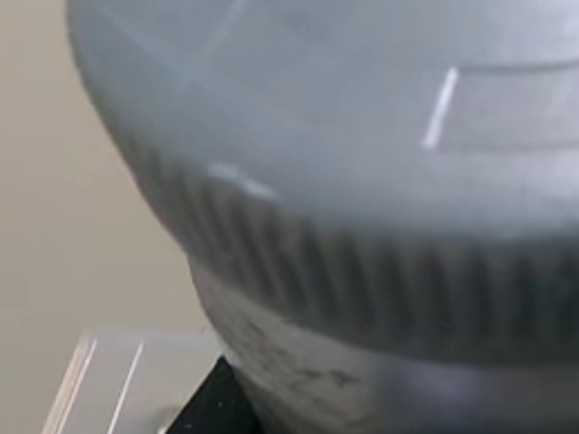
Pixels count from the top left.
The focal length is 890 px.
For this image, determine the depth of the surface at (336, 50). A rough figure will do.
2 in
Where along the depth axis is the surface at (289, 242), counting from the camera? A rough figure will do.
2 in
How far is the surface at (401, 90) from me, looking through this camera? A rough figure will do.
2 in
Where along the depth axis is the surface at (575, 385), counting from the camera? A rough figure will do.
2 in
